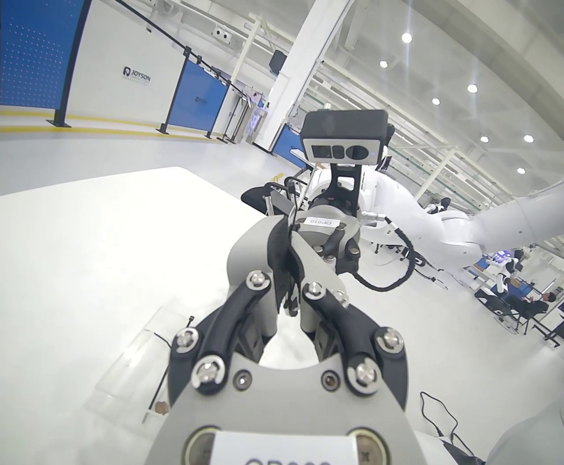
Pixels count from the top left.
- pixel <426, 157> distance from lens: 483.6 cm
- the sheet seen at <128, 357> camera range: 20.3 cm
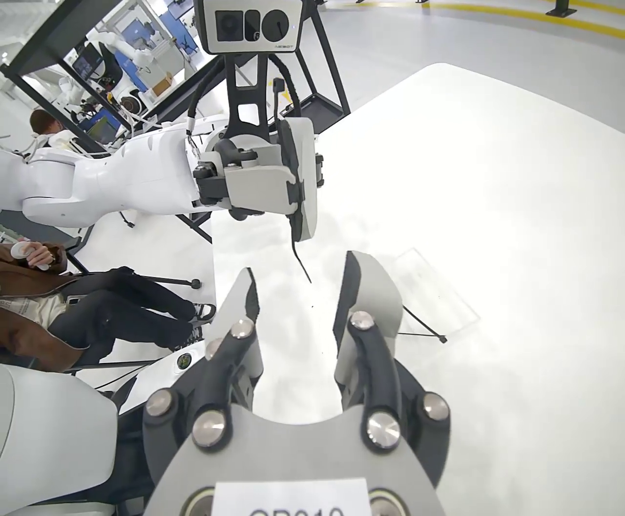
- pixel <94, 37> distance from lens: 142.8 cm
- pixel <52, 361> camera range: 71.0 cm
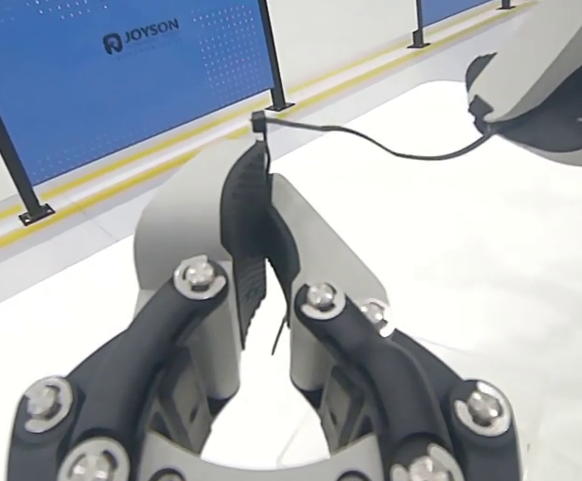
- pixel <496, 424> distance from lens: 7.5 cm
- pixel <309, 343> camera range: 9.0 cm
